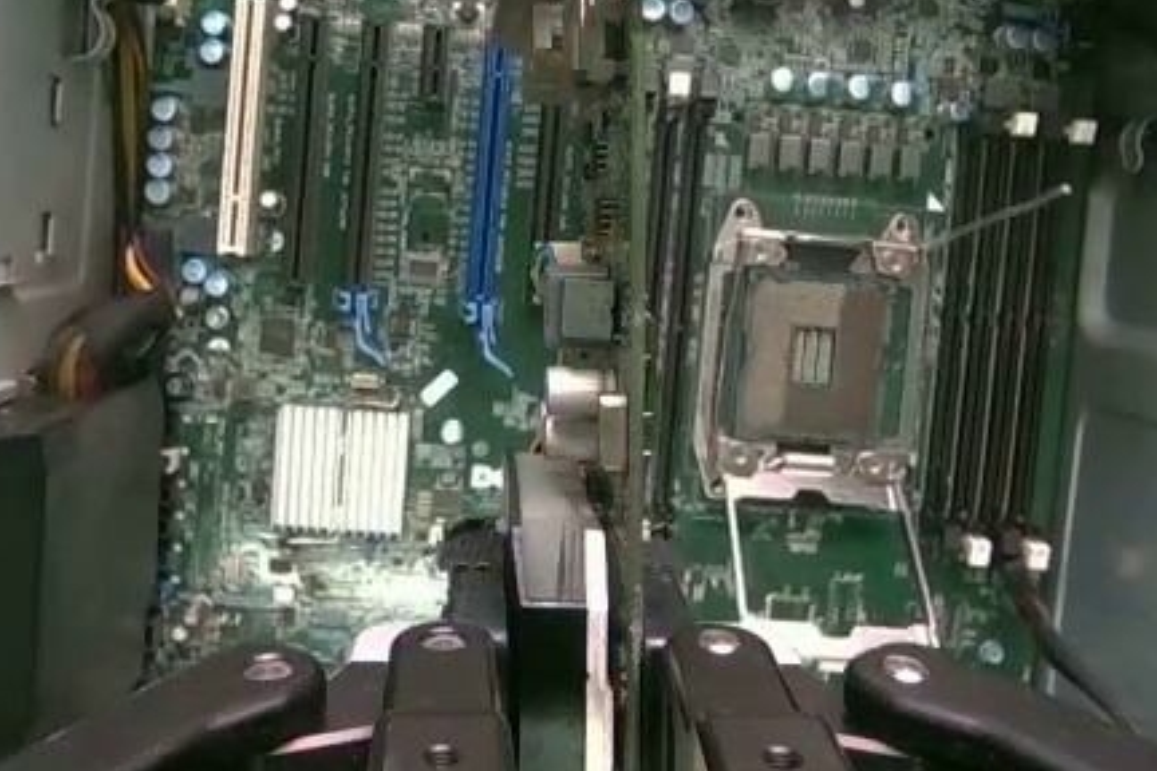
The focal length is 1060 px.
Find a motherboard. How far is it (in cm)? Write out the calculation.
Pixel: (826, 159)
Opposite edges: (177, 272), (1071, 277)
Apparent size = sqrt((1071 - 177)^2 + (277 - 272)^2) = 894 px
Real size: about 30.4 cm
Distance from the camera = focal length * real size / apparent size = 1060 * 30.4 / 894 = 36.0 cm
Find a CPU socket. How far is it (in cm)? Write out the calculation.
Pixel: (812, 319)
Opposite edges: (796, 497), (821, 236)
Apparent size = sqrt((821 - 796)^2 + (497 - 236)^2) = 262 px
Real size: about 8.8 cm
Distance from the camera = focal length * real size / apparent size = 1060 * 8.8 / 262 = 35.6 cm
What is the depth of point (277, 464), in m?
0.351
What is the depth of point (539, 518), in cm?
13.6
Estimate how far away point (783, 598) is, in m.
0.363
